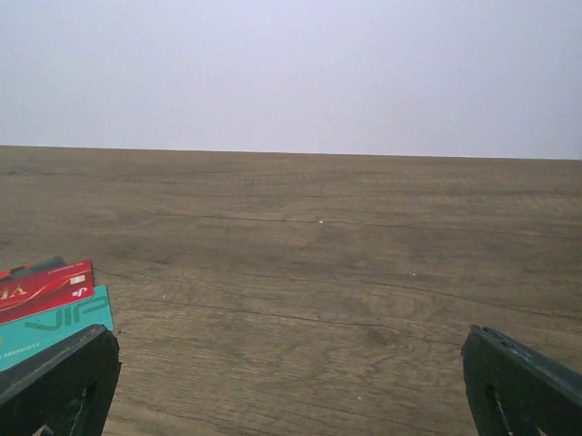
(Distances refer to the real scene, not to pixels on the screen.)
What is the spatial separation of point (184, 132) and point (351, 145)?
23.4 cm

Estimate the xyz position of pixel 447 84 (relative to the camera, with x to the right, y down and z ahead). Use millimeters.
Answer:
(182, -156, 432)

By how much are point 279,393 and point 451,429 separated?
9.3cm

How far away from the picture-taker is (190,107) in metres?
0.498

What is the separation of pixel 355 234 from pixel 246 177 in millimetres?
169

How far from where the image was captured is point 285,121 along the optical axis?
48.8cm

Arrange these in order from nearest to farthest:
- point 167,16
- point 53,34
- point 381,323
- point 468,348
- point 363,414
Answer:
point 468,348, point 363,414, point 381,323, point 167,16, point 53,34

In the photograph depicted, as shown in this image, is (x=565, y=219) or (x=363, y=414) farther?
(x=565, y=219)

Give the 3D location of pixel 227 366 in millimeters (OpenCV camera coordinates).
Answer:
(-40, 93, 232)

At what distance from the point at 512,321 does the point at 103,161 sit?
509 mm

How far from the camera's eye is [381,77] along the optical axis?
44.0 centimetres

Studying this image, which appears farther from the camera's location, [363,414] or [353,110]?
[353,110]

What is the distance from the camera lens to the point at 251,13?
424mm

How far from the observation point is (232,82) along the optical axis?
47.0cm

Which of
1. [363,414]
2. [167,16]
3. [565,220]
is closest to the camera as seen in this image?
[363,414]

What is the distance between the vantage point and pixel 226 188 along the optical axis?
42.9 cm

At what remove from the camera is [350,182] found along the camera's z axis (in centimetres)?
43.1

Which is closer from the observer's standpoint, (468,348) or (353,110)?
(468,348)

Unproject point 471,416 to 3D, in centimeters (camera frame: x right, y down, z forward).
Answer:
(9.7, 10.7, 20.1)

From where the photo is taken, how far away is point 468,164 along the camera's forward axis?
18.10 inches

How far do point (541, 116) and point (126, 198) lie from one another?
49.2 cm

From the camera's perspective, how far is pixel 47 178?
472mm

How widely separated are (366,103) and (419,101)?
0.207ft
